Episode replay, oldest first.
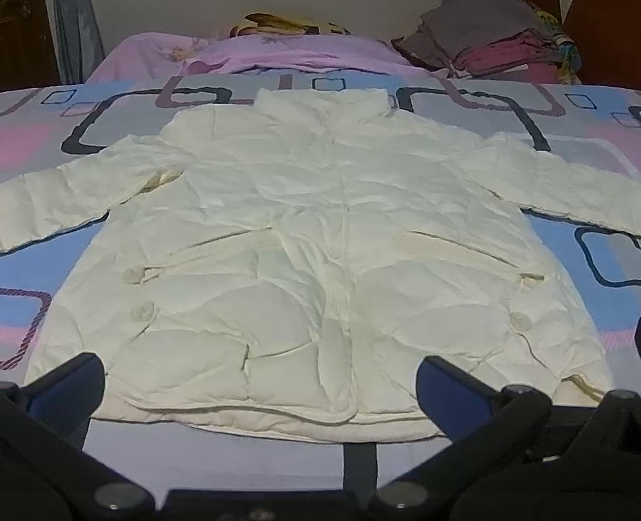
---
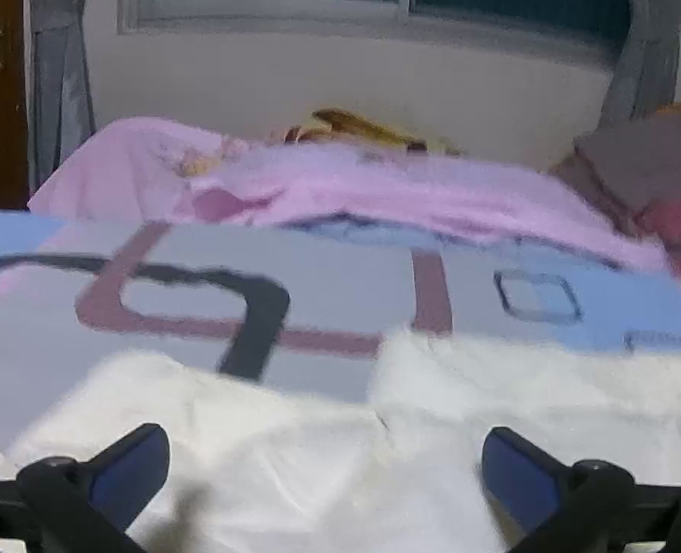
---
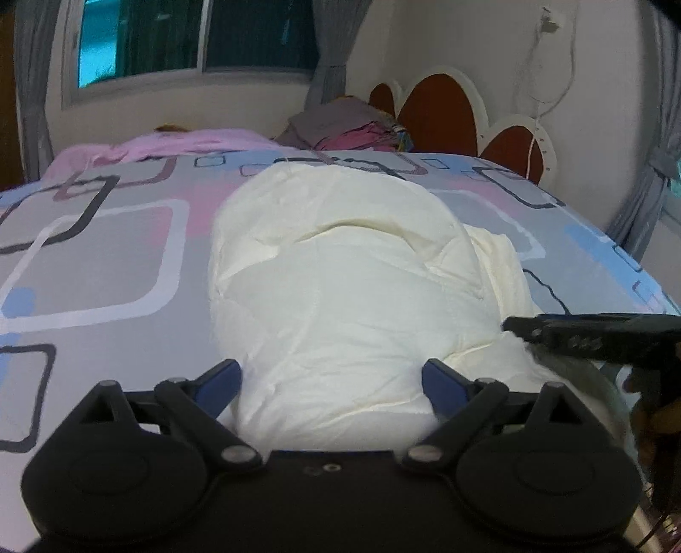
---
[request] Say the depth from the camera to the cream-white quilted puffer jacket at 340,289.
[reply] Roughly 173 mm.
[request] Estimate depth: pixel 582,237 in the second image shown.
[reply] 623 mm, roughly.
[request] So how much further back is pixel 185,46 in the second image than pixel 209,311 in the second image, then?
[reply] Roughly 1215 mm.
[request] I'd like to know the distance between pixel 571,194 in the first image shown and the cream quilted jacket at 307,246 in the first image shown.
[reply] Looks like 397 mm.
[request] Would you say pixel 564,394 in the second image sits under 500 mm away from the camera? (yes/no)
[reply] Yes.
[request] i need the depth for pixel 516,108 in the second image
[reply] Somewhere near 1679 mm.
